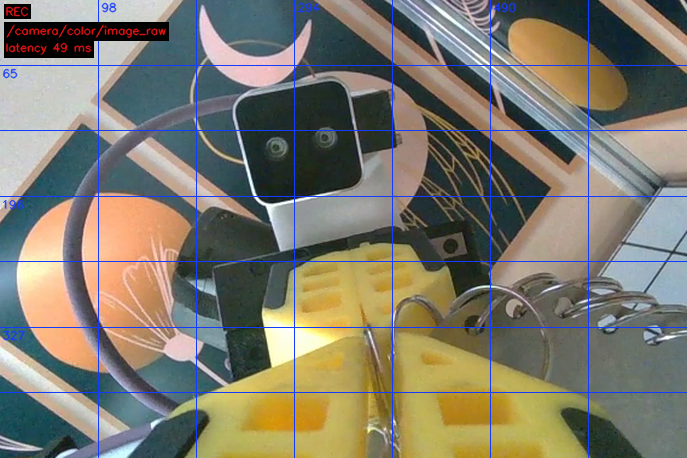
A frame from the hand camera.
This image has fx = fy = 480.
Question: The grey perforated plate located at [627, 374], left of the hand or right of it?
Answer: Pretty sure it's right.

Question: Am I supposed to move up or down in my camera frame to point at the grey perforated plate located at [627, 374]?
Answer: It's down.

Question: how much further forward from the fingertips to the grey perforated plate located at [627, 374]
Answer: Estimated 0.7 centimeters.

